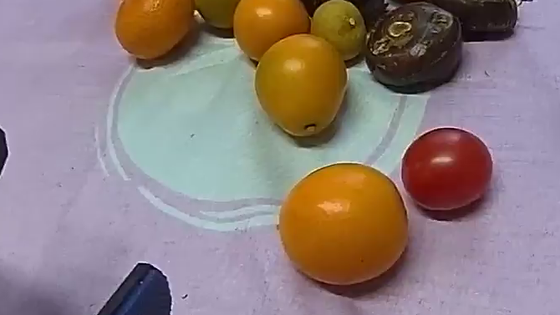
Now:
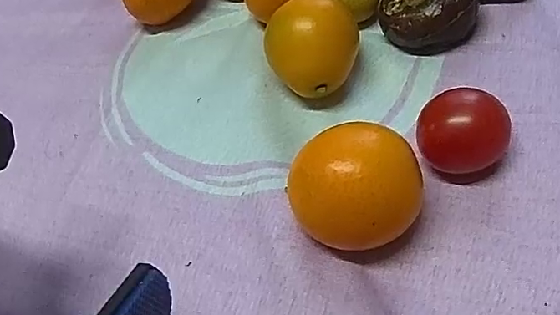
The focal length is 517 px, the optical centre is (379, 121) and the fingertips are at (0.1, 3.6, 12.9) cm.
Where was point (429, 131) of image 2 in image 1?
[413, 170]
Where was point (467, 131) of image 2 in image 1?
[450, 170]
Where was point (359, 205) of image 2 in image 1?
[348, 242]
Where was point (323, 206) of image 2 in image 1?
[313, 241]
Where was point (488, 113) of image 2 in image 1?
[470, 152]
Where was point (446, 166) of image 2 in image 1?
[430, 203]
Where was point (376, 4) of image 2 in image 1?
[363, 43]
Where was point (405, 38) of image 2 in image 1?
[391, 77]
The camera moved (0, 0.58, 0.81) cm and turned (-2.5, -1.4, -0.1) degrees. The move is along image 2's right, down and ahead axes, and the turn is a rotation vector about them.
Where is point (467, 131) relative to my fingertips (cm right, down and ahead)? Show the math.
In image 1: (450, 170)
Lens distortion: small
Without the rotation = (450, 170) rotated by (2.5, 1.4, 0.1) degrees = (463, 148)
Disparity in y = 148 - 131 = 17 px
Pixels from centre = 148 - 121 = 27 px
Depth = (focal length * move down - pixels from centre * move ahead) / disparity = (517 * 0.58 - 27 * 0.81) / 17 = (299.86 - 21.87) / 17 = 277.99 / 17 = 16.4 cm
Right of the camera = (x - centre x) * depth / focal length = (467 - 379) * 16.4 / 517 = 2.8 cm
Down from the camera = (y - centre y) * depth / focal length = (131 - 121) * 16.4 / 517 = 0.3 cm
From the fingertips = (right, down, depth) - fingertips = (2.8, 0.3, 16.4) - (0.1, 3.6, 12.9) = (2.7, -3.3, 3.5) cm
Would the fingertips close on that exact spot? no
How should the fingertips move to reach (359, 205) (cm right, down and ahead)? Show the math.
In image 1: (348, 242)
Lens distortion: too large to triangulate
Depth ~ 13.8 cm
Right of the camera = (x - centre x) * depth / focal length = (359 - 379) * 13.8 / 517 = -0.5 cm
Down from the camera = (y - centre y) * depth / focal length = (205 - 121) * 13.8 / 517 = 2.2 cm
From the fingertips = (right, down, depth) - fingertips = (-0.5, 2.2, 13.8) - (0.1, 3.6, 12.9) = (-0.6, -1.4, 0.9) cm
Would the fingertips close on that exact spot? maybe
